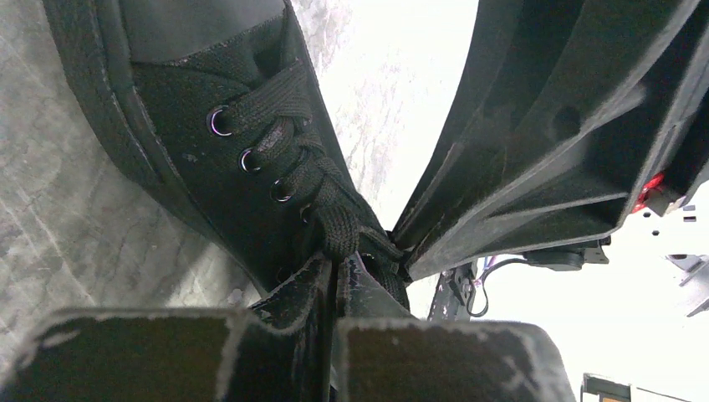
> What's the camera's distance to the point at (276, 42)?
~12.5cm.
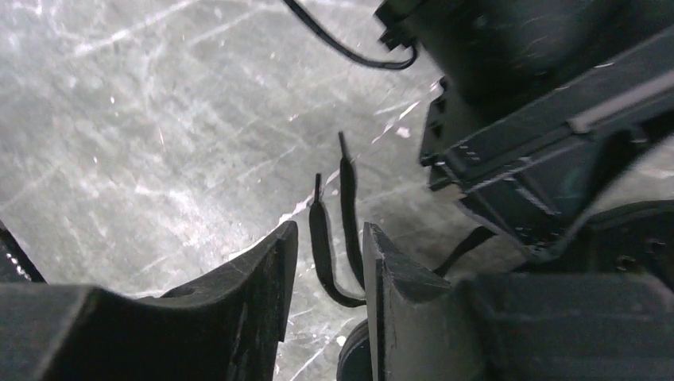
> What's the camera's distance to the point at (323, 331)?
~22.3cm.
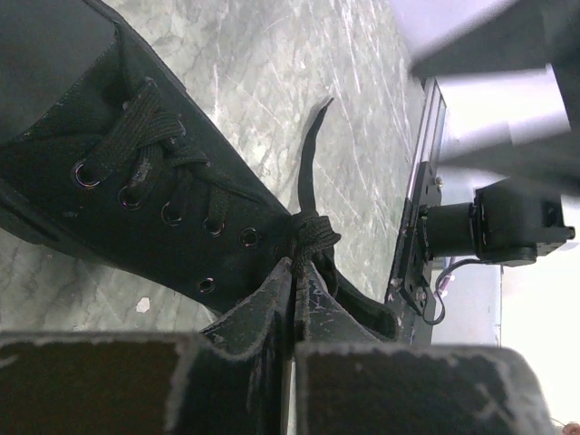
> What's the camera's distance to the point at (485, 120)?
~65.3cm.
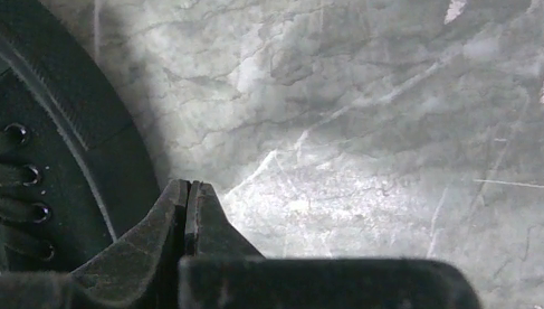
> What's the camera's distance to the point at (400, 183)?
~16.0cm.
